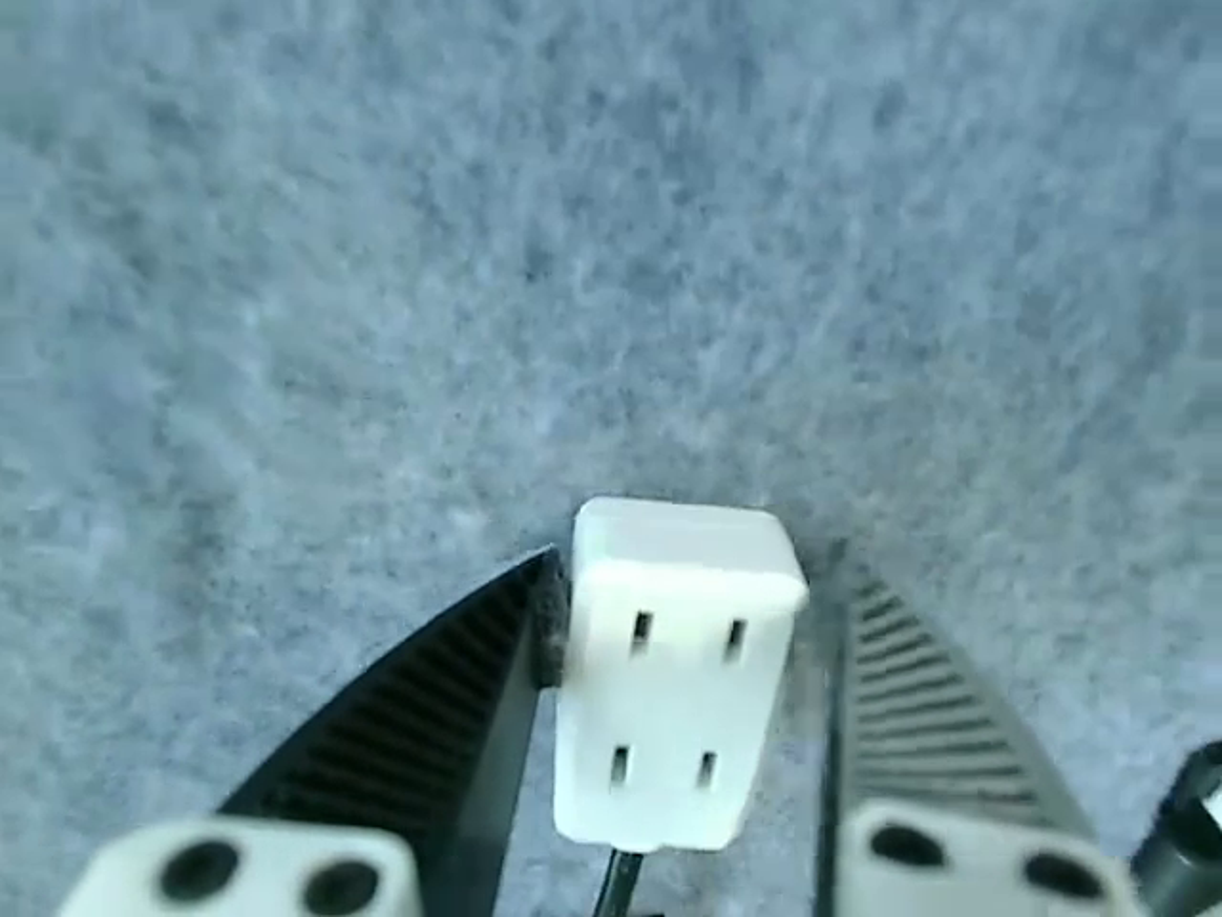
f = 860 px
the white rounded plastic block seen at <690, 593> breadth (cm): 2.8
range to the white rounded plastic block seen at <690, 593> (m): 0.106
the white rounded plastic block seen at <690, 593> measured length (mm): 50
